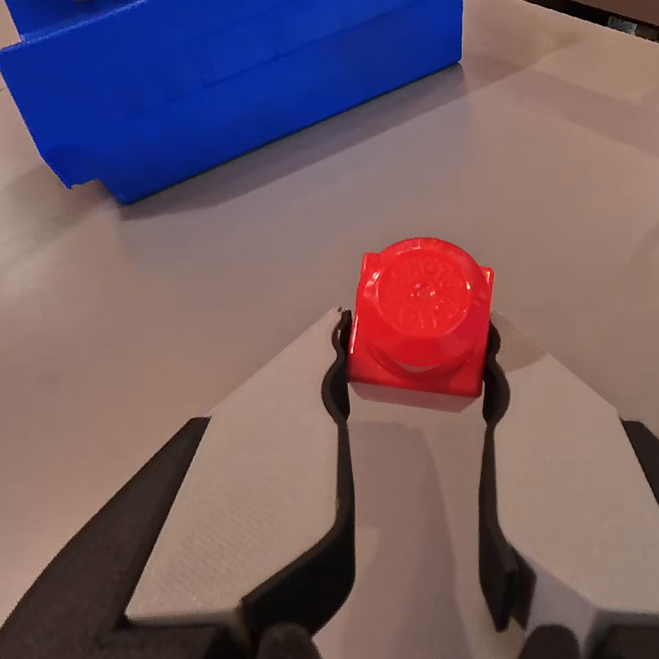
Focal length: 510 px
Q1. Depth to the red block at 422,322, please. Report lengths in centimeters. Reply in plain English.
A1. The red block at 422,322 has a depth from the camera of 9.6 centimetres.

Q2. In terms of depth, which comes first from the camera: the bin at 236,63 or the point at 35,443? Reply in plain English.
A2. Depth-wise, of the bin at 236,63 and the point at 35,443, the nearer is the point at 35,443.

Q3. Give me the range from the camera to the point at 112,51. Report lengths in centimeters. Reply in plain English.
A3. In camera coordinates, the point at 112,51 has a depth of 30.1 centimetres.

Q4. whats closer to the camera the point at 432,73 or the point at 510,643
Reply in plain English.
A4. Comparing the point at 432,73 with the point at 510,643, the nearer to the camera is the point at 510,643.

